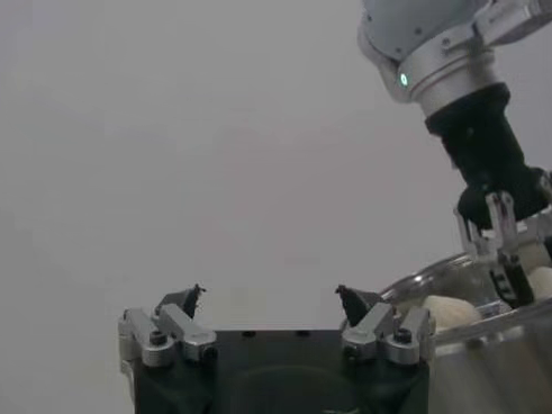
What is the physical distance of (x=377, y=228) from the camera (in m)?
0.692

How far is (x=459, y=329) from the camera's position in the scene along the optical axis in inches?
10.21

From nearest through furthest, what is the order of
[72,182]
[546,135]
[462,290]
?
[462,290]
[72,182]
[546,135]

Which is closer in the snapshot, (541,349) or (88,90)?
(541,349)

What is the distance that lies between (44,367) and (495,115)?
683mm

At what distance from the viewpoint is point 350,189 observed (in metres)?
0.695

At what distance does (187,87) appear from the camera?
665 mm

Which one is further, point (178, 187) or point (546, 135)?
point (546, 135)

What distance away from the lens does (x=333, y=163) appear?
0.697 m

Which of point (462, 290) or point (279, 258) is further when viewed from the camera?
point (279, 258)

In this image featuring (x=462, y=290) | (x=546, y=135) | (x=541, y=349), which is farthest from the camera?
(x=546, y=135)

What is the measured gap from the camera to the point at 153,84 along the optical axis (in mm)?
652

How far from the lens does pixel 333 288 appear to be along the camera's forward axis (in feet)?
2.155

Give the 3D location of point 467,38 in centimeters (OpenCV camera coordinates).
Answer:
(14.1, -12.4, 28.2)

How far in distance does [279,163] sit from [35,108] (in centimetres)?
43.3

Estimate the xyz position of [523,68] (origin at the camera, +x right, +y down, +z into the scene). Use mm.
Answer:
(537, -302, 838)

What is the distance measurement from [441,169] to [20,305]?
2.580 ft

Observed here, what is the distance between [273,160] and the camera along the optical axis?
26.62 inches

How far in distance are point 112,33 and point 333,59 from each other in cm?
41.7

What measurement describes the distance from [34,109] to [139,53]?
0.680 feet

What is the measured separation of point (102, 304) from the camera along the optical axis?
1.930 feet

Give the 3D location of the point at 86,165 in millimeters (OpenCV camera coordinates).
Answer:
(-324, -70, 607)

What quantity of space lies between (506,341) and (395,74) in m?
0.219
